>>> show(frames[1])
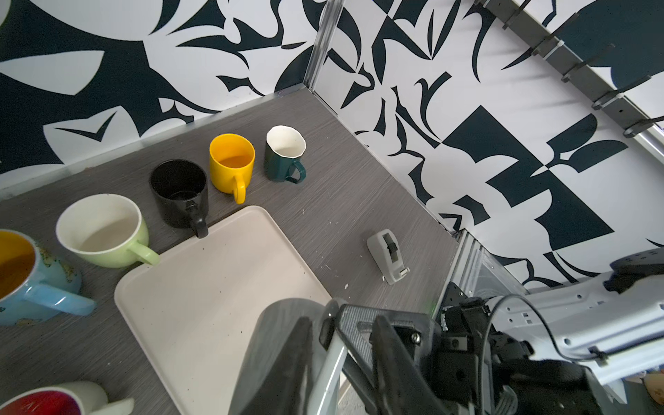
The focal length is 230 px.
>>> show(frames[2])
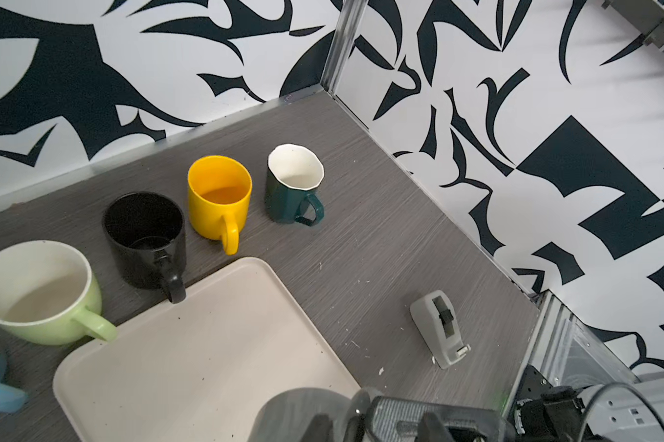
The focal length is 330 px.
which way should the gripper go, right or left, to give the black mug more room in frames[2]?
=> right
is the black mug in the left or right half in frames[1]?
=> left
